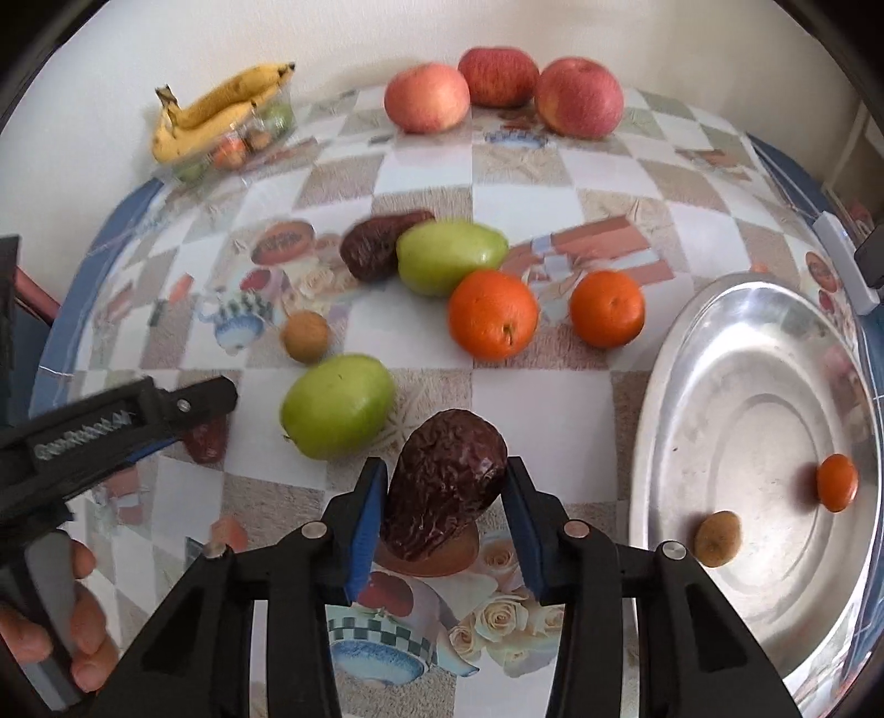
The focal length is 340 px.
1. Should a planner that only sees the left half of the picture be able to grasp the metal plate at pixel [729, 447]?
No
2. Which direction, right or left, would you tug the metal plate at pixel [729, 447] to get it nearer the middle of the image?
Left
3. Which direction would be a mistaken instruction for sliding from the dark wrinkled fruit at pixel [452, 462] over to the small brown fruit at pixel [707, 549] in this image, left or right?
Left
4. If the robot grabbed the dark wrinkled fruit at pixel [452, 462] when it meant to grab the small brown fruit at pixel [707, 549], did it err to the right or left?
Left
